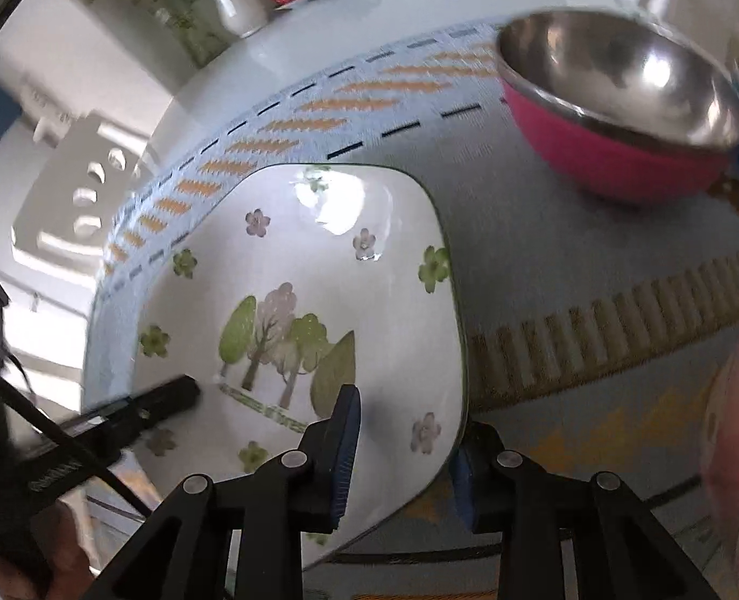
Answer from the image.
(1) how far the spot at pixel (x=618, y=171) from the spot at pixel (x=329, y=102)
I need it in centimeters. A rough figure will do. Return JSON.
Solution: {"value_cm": 23}
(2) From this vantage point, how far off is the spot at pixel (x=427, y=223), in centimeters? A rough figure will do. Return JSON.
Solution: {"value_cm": 12}
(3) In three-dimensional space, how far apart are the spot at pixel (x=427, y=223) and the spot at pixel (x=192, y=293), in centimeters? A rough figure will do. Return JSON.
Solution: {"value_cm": 13}
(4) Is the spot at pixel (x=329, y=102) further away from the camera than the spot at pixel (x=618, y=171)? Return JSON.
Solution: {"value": true}
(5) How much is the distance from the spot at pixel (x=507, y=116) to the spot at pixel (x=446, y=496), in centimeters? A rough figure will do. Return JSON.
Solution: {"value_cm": 20}
